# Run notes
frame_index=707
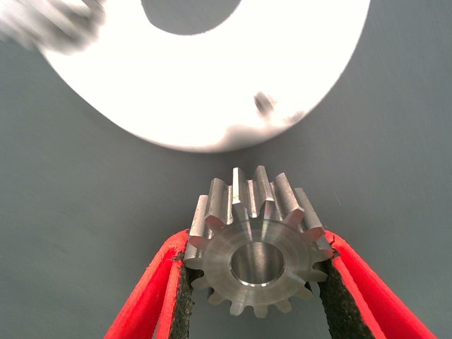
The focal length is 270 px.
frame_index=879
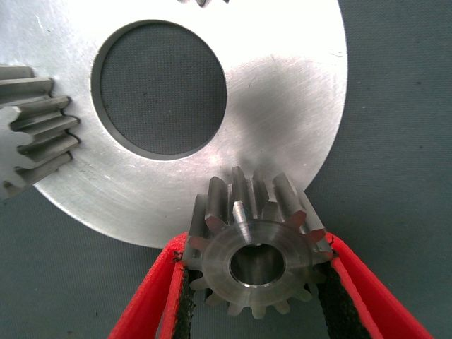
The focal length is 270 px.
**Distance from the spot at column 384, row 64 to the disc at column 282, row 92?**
3.9 cm.

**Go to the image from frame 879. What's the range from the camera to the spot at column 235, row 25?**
8.9 cm.

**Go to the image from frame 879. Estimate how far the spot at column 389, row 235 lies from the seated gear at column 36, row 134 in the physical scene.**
14.7 cm.

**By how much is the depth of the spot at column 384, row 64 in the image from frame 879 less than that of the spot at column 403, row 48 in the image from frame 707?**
2.0 cm.

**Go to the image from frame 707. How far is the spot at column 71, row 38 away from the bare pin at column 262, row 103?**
8.0 cm.

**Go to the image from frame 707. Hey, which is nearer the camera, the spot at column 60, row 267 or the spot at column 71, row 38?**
The spot at column 71, row 38.

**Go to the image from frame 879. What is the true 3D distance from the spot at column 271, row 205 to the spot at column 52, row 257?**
12.1 cm.

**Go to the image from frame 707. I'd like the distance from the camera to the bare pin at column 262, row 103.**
11.8 cm.

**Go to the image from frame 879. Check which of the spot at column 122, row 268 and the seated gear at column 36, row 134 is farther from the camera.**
The spot at column 122, row 268.

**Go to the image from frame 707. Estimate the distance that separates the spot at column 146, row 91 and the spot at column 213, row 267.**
7.8 cm.

